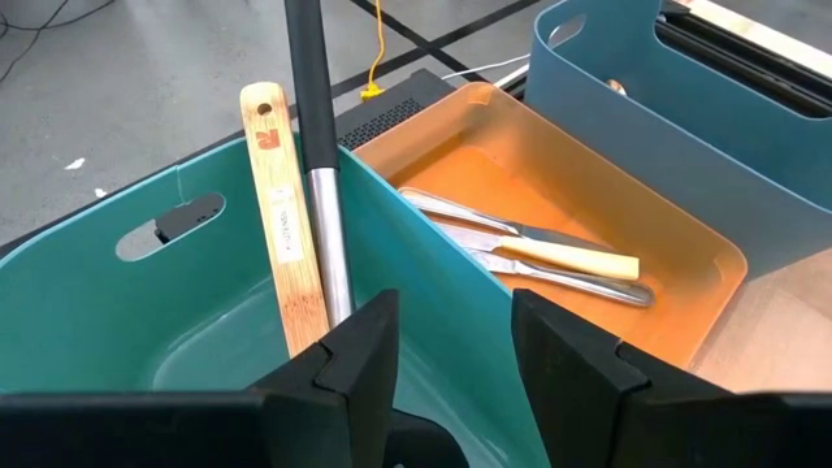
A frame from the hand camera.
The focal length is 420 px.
* **the white sticker at (284, 209) horizontal side vs hand:** Left
* **distance from camera to the wooden spatula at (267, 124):** 22cm
* **left-right and up-down from the gripper's centerline to the wooden spatula:** 9cm left / 4cm up
* **sideways offset of the orange bin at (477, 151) from fingertips:** 5cm right
